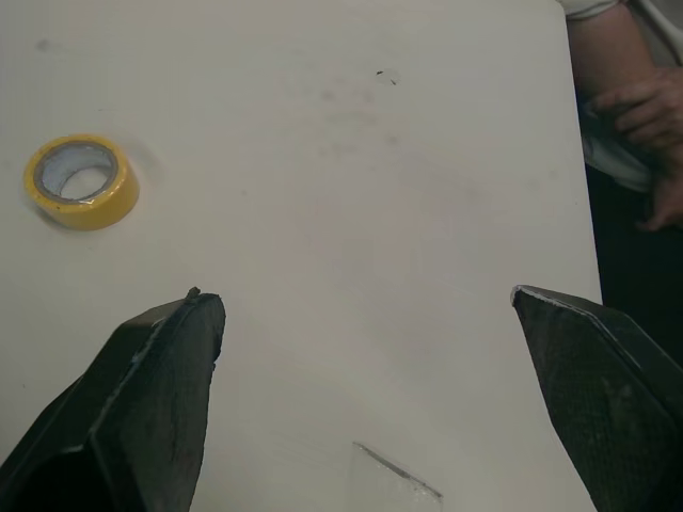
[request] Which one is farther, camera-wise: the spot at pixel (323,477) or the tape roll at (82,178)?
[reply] the tape roll at (82,178)
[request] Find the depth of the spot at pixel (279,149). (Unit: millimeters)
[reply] about 244 millimeters
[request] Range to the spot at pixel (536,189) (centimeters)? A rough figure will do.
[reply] about 26 centimeters
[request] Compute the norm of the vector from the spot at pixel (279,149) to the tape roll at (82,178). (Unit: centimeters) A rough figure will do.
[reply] about 10 centimeters
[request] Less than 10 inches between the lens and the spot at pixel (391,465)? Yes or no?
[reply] yes
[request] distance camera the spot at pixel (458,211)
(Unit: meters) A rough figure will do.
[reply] about 0.24 meters
